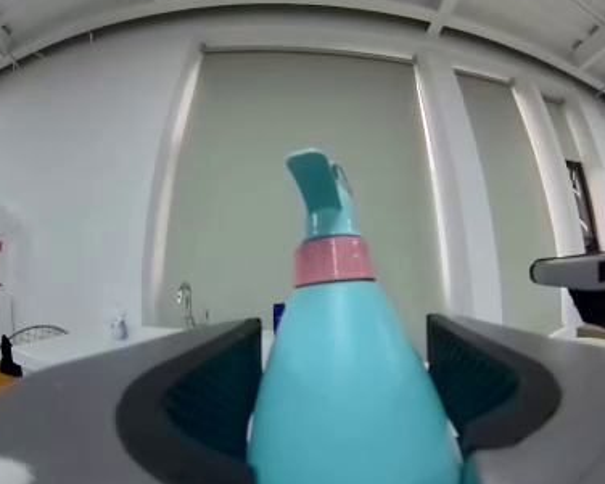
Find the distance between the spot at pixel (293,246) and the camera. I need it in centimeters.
120.3cm.
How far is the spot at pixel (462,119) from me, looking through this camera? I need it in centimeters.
113.6cm.
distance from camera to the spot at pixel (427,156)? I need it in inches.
49.8in.
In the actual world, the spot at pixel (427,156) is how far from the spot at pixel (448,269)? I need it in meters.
0.676m.
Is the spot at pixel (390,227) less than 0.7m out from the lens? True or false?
False.
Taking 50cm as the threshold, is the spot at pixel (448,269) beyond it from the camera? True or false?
True.
